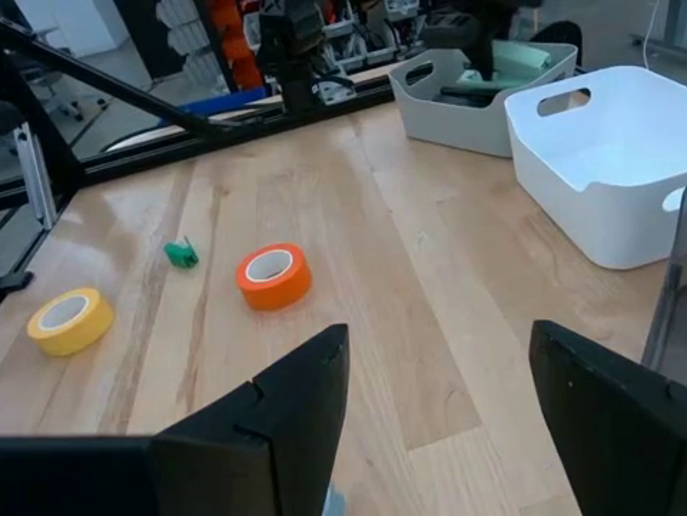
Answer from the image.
**Question:** How far ahead of the fingertips, along the approach axis, is the orange tape roll at (272, 271)? Round it. Spell it out.
**Answer:** Twenty-eight centimetres.

**Question:** Please estimate how far the white bin at (610, 155) lies ahead of the gripper tips along its pointing axis. Round it. Spell it out.
**Answer:** Thirty-nine centimetres.

**Question:** How far forward is the yellow roll at (72, 321), measured from the fingertips along where the gripper points? Round it. Spell it out.
**Answer:** Twenty-five centimetres.

